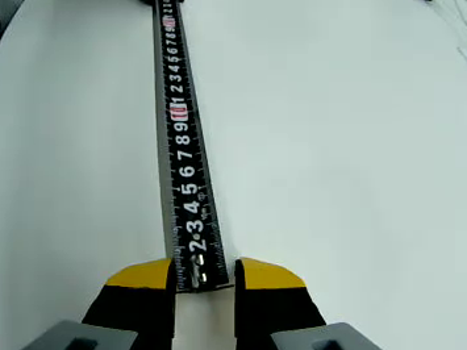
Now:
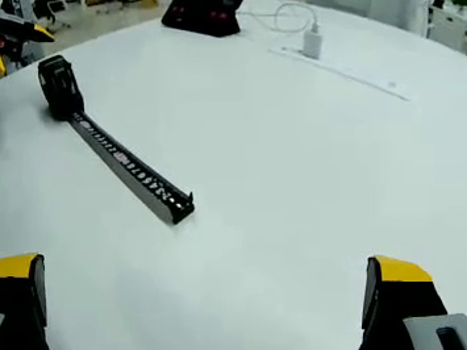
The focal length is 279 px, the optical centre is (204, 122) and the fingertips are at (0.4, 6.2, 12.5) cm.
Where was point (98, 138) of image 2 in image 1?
[169, 56]
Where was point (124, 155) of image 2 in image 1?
[185, 108]
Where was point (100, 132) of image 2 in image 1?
[180, 46]
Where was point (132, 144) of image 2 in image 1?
[212, 85]
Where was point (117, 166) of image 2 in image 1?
[163, 115]
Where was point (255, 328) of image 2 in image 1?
out of view
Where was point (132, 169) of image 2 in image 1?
[179, 133]
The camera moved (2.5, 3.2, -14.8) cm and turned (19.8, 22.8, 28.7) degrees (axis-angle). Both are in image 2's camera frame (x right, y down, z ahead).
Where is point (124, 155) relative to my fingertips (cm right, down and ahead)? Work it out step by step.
Match in image 1: (185, 108)
Lens distortion: small
Corrected for the turn = (185, 108) rotated by (-19.8, -22.8, -28.7) degrees = (85, 253)
Disparity in y = 253 - 155 = 98 px
Pixels from centre = 253 - 122 = 131 px
Depth = (focal length * move down - pixels from centre * move ahead) / disparity = (279 * 3.2 - 131 * (-14.8)) / 98 = (892.8 - (-1938.8)) / 98 = 2831.6 / 98 = 28.9 cm
Right of the camera ~ -8.6 cm
Down from the camera ~ 3.5 cm
Offset = (right, down, depth) - fingertips = (-8.6, 3.5, 28.9) - (0.4, 6.2, 12.5) = (-9.0, -2.7, 16.4) cm
Would closing now pinch that exact spot? no
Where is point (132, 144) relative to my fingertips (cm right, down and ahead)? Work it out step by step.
Match in image 1: (212, 85)
Lens distortion: small
Corrected for the turn = (212, 85) rotated by (-19.8, -22.8, -28.7) degrees = (104, 211)
Disparity in y = 211 - 144 = 67 px
Pixels from centre = 211 - 122 = 89 px
Depth = (focal length * move down - pixels from centre * move ahead) / disparity = (279 * 3.2 - 89 * (-14.8)) / 67 = (892.8 - (-1317.2)) / 67 = 2210 / 67 = 33.0 cm
Right of the camera ~ -8.8 cm
Down from the camera ~ 2.6 cm
Offset = (right, down, depth) - fingertips = (-8.8, 2.6, 33.0) - (0.4, 6.2, 12.5) = (-9.2, -3.6, 20.5) cm
Would closing now pinch that exact spot? no
